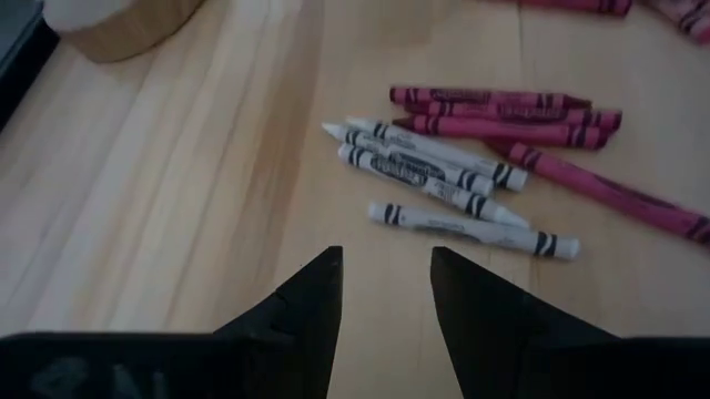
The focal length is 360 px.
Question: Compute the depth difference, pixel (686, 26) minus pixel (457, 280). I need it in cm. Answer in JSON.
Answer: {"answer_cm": 7.4}

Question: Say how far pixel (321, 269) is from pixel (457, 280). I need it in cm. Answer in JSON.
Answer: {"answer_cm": 3.3}

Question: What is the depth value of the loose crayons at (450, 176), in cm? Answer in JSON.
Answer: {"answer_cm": 15.6}

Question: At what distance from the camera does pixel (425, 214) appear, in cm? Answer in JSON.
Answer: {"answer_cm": 15.2}

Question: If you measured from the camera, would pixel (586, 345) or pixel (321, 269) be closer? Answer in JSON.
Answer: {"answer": "pixel (586, 345)"}

